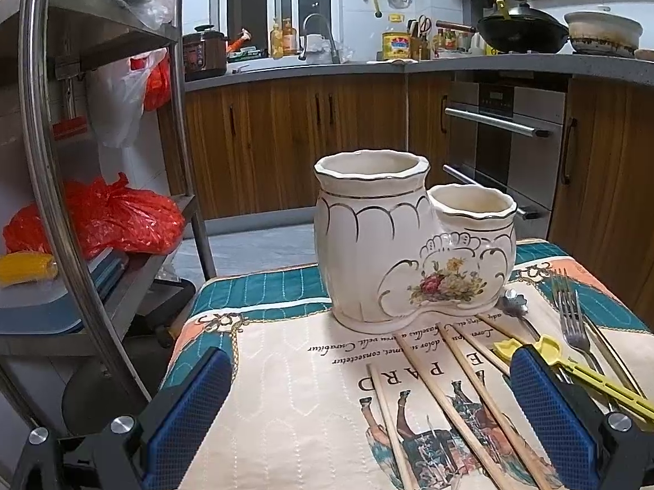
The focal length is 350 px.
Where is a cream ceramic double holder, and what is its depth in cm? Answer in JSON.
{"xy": [401, 251], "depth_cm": 23.9}
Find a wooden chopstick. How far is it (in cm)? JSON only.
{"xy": [529, 459], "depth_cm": 16.6}
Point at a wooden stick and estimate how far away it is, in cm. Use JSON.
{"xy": [373, 373], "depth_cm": 24.2}
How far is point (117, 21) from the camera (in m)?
0.322
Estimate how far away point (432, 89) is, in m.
1.277
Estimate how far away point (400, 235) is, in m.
0.236
